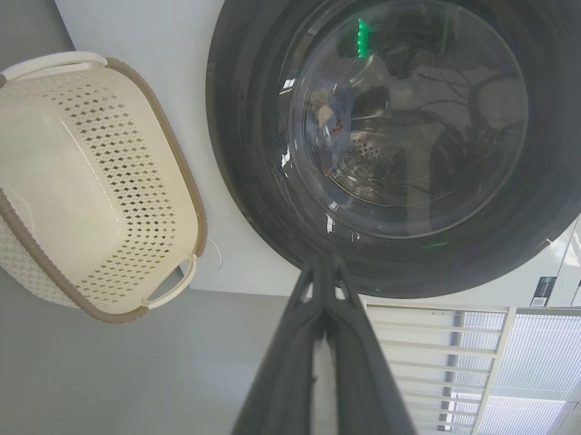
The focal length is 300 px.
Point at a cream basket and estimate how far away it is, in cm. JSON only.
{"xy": [72, 195], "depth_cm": 41.3}
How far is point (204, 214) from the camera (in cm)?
48.1
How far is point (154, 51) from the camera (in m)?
0.373
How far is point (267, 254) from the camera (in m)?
0.512
